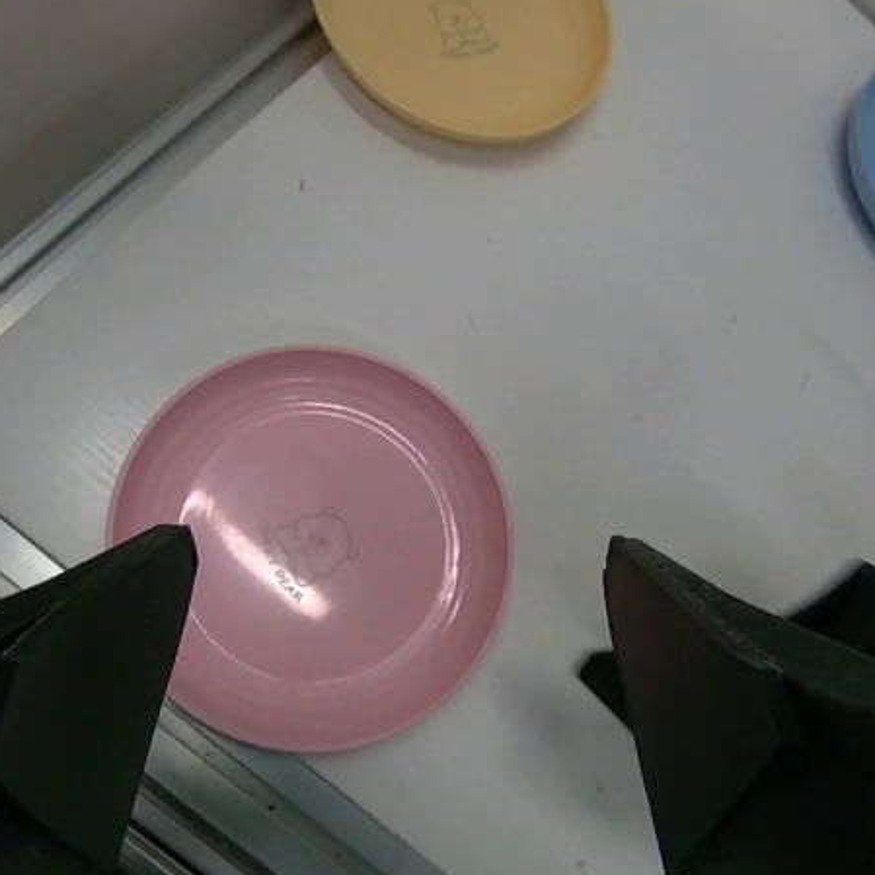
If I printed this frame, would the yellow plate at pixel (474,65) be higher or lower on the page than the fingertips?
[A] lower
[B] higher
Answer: [B]
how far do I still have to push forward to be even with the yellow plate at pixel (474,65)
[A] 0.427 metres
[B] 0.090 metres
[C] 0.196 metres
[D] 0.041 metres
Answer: [A]
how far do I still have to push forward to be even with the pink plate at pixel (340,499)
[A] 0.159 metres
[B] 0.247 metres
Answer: [A]
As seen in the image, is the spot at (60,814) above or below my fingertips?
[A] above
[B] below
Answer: [B]
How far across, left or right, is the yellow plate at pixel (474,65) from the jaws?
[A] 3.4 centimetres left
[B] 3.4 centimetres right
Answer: [B]
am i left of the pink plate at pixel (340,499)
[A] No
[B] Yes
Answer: [A]
